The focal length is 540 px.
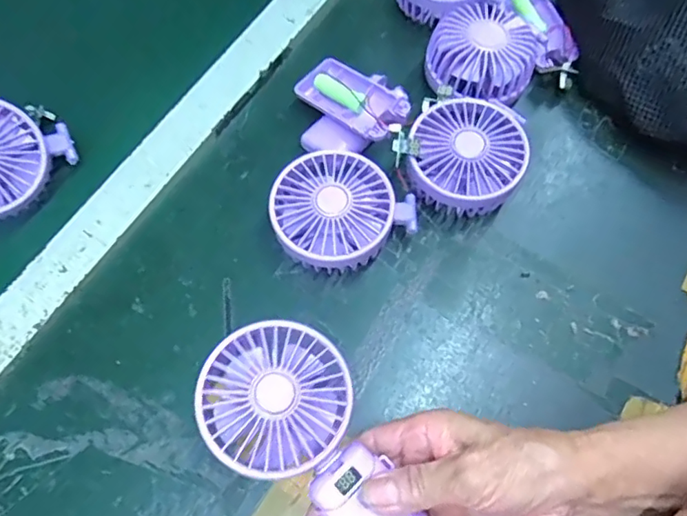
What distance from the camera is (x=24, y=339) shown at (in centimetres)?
38.4

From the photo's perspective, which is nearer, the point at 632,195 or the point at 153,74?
the point at 632,195

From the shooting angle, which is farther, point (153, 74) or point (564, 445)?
point (153, 74)

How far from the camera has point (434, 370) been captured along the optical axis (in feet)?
1.239

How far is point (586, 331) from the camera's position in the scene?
0.386 m

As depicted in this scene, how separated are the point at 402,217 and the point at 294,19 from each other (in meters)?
0.223

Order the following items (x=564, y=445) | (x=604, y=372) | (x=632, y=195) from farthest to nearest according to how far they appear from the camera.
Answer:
(x=632, y=195), (x=604, y=372), (x=564, y=445)

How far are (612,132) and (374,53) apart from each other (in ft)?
0.710

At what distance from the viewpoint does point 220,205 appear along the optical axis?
1.405 ft

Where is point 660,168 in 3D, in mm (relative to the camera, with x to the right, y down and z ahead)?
(257, -72, 441)

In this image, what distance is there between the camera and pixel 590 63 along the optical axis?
447 mm

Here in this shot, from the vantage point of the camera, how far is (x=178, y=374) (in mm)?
379

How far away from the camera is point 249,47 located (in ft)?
1.573

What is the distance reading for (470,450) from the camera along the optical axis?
27.9cm

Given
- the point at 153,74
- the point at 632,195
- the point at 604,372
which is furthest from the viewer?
the point at 153,74

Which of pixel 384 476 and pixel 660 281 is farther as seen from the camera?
pixel 660 281

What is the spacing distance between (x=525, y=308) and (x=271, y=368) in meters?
0.195

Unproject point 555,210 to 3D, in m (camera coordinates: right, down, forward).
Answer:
(0.165, -0.037, 0.424)

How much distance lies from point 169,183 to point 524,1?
352mm

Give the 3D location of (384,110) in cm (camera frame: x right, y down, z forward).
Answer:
(3.2, -11.5, 42.5)

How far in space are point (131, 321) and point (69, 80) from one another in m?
0.527

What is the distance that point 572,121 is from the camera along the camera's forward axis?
1.527ft

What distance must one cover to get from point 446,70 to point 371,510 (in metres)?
0.335
